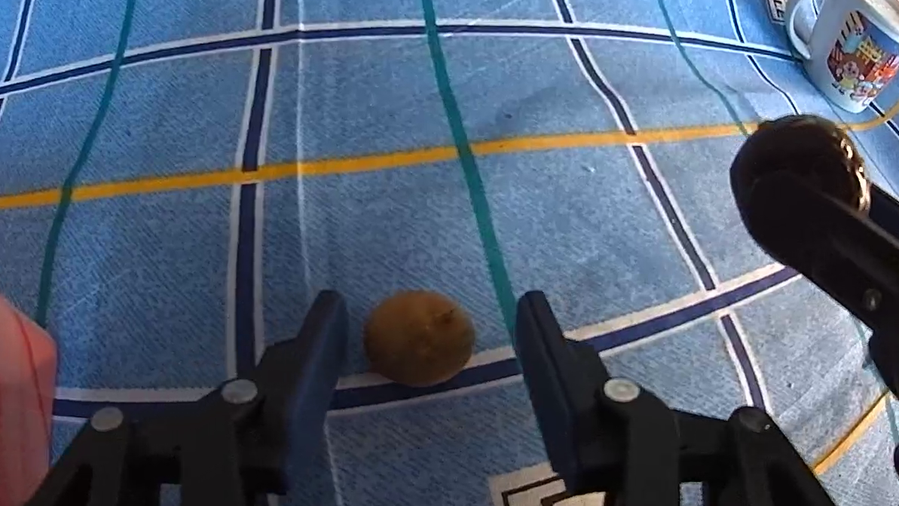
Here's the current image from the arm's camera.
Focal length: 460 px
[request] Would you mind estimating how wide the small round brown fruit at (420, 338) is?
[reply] 2.8 centimeters.
